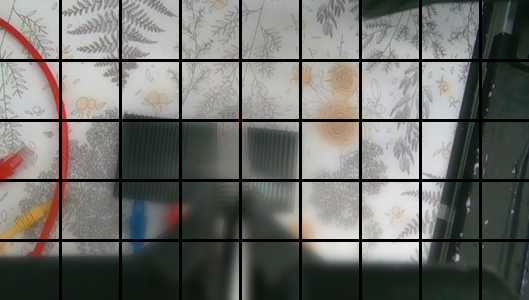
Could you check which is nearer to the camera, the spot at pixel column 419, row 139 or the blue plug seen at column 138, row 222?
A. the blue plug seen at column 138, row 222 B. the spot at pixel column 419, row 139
A
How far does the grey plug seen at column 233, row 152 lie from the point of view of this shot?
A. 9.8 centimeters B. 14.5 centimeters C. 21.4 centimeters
B
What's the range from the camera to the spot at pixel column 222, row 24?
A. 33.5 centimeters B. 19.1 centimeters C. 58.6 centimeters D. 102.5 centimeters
A
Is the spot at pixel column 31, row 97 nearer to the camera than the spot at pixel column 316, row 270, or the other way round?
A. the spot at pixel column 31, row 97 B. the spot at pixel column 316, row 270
B
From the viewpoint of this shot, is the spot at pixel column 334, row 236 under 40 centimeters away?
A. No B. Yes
B
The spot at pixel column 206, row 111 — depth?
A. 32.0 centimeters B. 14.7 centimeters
A
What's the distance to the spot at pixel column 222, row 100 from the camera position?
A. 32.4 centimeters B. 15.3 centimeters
A
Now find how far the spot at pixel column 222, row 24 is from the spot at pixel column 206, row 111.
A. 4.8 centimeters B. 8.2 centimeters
B
